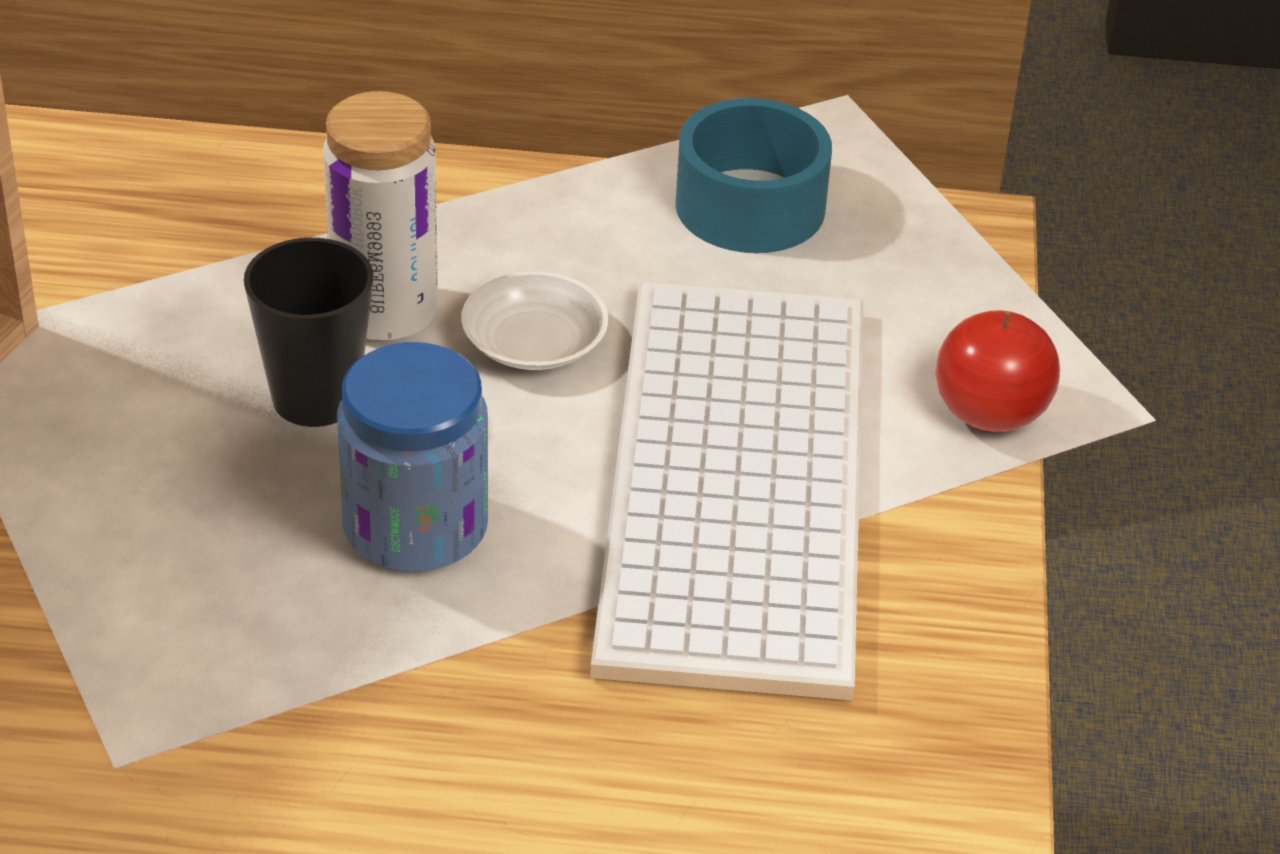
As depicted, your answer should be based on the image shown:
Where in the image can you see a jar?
[386, 204]

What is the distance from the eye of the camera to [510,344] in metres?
1.461

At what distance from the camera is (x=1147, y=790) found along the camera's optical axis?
2.057 meters

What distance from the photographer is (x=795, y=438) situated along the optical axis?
1.392 metres

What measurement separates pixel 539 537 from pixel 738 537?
105 millimetres

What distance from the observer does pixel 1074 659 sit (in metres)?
2.160

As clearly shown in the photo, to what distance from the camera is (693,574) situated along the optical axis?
4.321 ft

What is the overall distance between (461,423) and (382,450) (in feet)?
0.135

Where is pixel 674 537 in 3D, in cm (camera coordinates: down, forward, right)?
(5.7, 133.2, 1.8)

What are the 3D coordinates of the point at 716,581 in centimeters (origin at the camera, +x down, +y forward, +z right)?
(7.8, 131.0, 3.9)

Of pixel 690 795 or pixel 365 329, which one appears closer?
pixel 690 795

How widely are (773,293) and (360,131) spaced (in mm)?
263

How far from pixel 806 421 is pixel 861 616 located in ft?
0.433

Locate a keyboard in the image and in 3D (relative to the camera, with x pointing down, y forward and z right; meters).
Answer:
(736, 495), at (0.036, 1.362, 0.051)

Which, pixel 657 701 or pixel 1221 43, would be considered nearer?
pixel 657 701

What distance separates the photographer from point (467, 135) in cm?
198.9

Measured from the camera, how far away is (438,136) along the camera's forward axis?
6.536ft

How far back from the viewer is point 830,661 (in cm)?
127.2

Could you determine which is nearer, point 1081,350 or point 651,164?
point 1081,350
